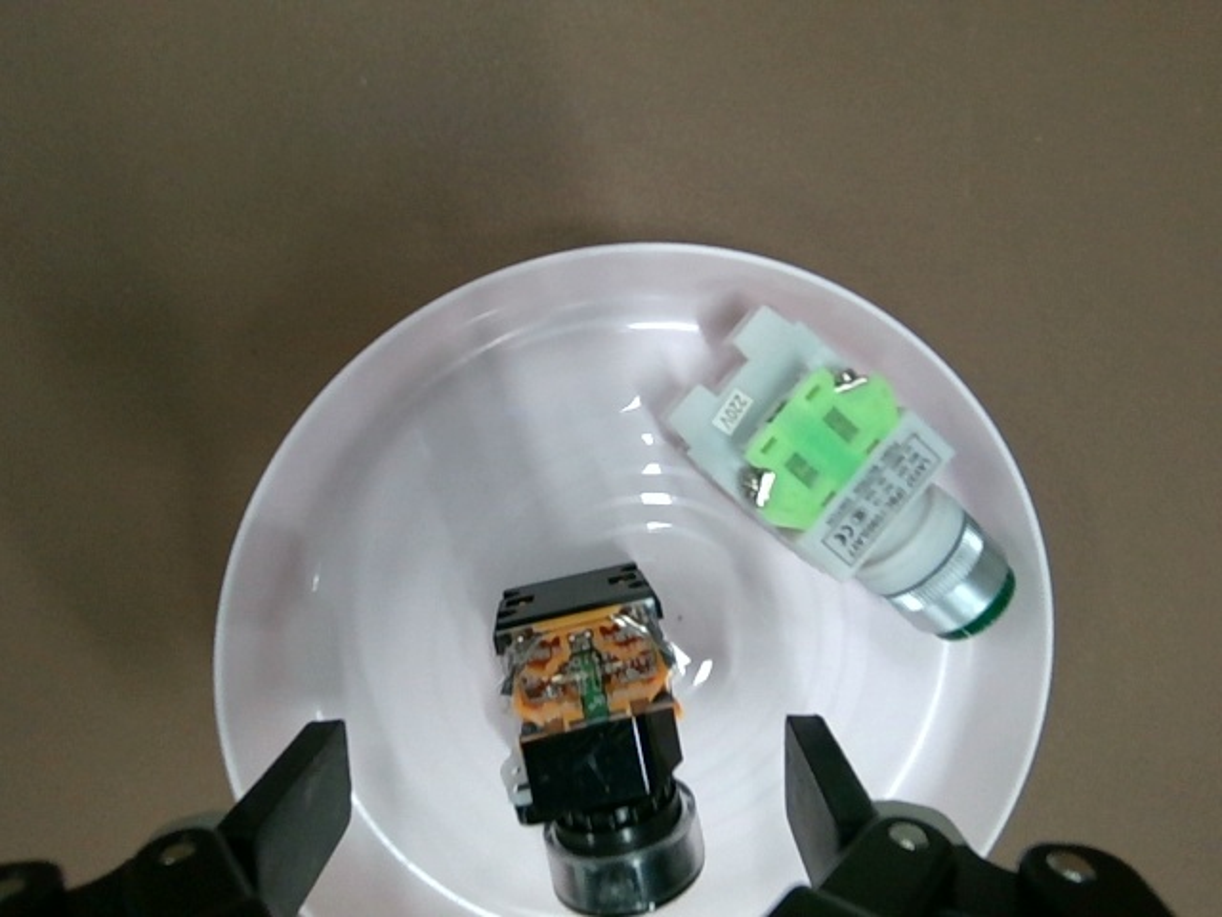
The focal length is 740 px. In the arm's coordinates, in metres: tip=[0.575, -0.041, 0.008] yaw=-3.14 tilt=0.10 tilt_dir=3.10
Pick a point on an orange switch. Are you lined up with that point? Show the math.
Orange switch: pixel (583, 713)
Spot straight below the gripper: (566, 730)
Gap right in the picture: about 0.002 m
Gap up in the picture: about 0.012 m
Picture right, in the arm's axes = (cos(yaw), sin(yaw)) = (cos(-3.14), sin(-3.14)) = (-1.000, -0.002)
Picture up, in the arm's axes = (-sin(yaw), cos(yaw)) = (0.002, -1.000)
Move = gap right * picture right + gap up * picture up = 0.002 * (-1.000, -0.002) + 0.012 * (0.002, -1.000) = (-0.002, -0.012) m
New position = tip + move = (0.575, -0.041) + (-0.002, -0.012) = (0.573, -0.053) m
Distance to move = sqrt((-0.002)^2 + (-0.012)^2) = 0.012 m
Lined up (within 0.02 m)? 0.012 < 0.02, so yes
